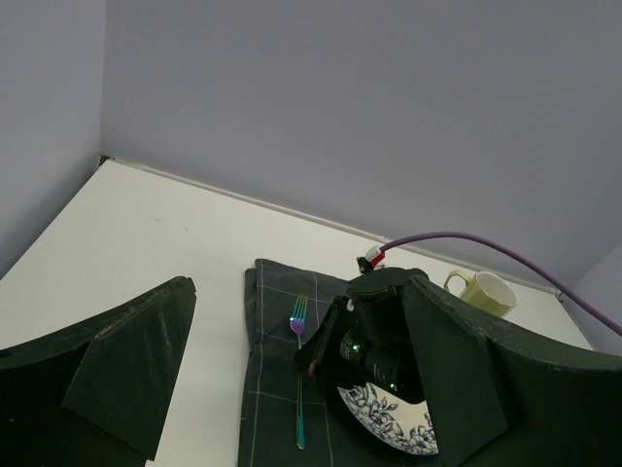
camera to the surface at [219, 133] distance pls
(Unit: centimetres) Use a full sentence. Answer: From the lens, the surface at [219, 133] is about 72 centimetres away.
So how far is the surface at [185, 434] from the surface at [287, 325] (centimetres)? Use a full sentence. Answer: Measured in 3D, the distance from the surface at [185, 434] to the surface at [287, 325] is 20 centimetres.
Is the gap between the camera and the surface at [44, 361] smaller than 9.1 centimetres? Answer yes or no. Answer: Yes
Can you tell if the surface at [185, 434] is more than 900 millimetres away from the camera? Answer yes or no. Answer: No
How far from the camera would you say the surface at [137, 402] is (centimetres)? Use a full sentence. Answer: Seen from the camera, the surface at [137, 402] lies at a depth of 10 centimetres.
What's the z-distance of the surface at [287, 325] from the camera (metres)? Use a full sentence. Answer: The depth of the surface at [287, 325] is 0.56 metres.
